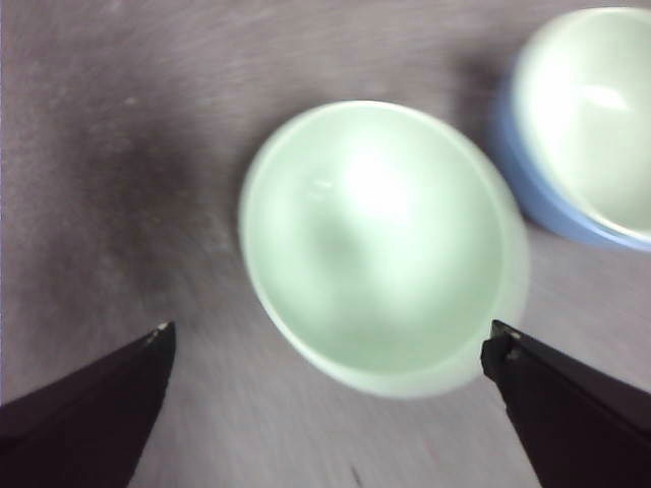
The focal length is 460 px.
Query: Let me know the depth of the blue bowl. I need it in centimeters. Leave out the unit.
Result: 27.2
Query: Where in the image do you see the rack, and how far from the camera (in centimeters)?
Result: no rack visible
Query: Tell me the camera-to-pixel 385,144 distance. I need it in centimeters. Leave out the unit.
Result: 25.7
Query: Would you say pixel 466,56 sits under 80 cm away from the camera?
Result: yes
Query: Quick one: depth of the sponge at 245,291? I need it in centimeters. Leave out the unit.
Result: sponge not visible
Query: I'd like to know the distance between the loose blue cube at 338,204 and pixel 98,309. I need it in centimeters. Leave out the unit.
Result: not in view
